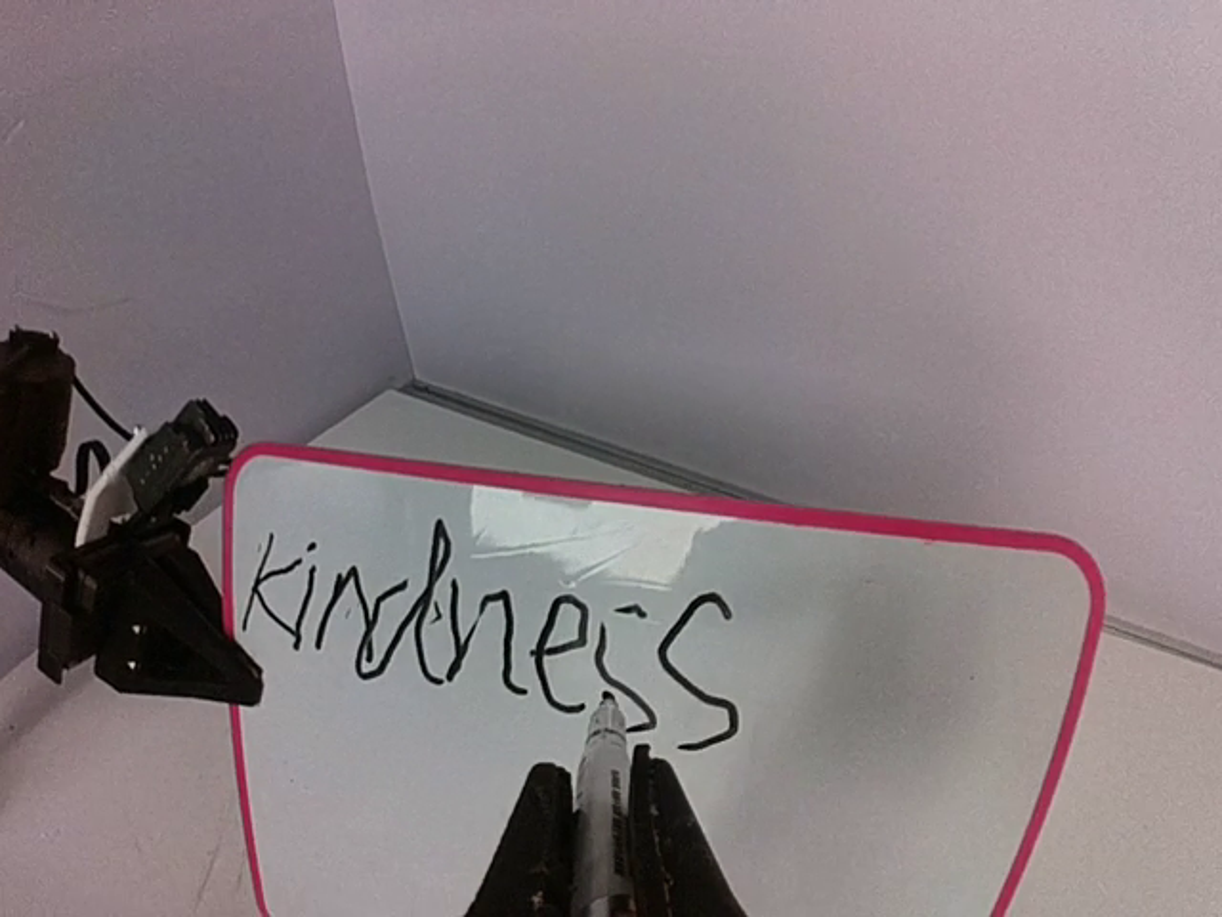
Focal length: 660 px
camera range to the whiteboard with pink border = 19.5 cm
